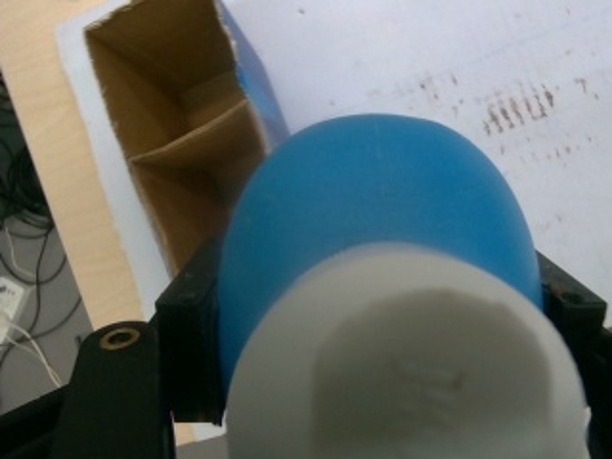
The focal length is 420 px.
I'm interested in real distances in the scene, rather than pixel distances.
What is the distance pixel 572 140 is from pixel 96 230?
53.1cm

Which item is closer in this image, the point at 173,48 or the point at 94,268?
the point at 173,48

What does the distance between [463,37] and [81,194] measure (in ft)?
1.512

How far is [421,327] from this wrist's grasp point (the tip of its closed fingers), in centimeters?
6.1

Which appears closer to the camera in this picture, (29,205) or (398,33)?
(398,33)

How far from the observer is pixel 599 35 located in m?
0.391

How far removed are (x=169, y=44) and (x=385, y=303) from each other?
1.220ft

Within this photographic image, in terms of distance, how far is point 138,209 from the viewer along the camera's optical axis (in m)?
0.478

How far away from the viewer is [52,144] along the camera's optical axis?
505 mm

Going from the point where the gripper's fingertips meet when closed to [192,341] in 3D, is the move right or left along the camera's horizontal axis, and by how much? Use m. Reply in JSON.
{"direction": "left", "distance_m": 0.033}

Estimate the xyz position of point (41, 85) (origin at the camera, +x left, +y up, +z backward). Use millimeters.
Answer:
(314, 172, -501)

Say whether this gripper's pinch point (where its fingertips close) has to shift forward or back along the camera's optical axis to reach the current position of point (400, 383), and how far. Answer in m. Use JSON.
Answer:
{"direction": "back", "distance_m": 0.061}

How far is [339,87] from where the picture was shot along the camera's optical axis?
17.00 inches

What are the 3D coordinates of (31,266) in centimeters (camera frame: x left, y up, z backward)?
(80.8, -11.0, -124.5)

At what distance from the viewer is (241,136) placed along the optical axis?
353mm

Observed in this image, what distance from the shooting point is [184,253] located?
31.9 cm

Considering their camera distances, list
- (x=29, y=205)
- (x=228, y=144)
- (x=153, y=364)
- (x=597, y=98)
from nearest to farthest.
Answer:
(x=153, y=364) → (x=228, y=144) → (x=597, y=98) → (x=29, y=205)

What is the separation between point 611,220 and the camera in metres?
0.399

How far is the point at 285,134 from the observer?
404 millimetres

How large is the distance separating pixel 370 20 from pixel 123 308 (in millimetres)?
428

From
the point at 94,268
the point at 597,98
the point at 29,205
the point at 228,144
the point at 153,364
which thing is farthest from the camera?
the point at 29,205

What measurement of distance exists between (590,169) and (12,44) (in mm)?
659

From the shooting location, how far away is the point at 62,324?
4.091 ft

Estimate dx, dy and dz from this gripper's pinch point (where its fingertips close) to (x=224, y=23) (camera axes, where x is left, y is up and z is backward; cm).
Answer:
(7.0, 15.1, -17.8)

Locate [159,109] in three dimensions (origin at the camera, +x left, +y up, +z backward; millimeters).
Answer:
(134, 110, -385)

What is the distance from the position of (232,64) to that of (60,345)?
1.171m

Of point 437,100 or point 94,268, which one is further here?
point 94,268
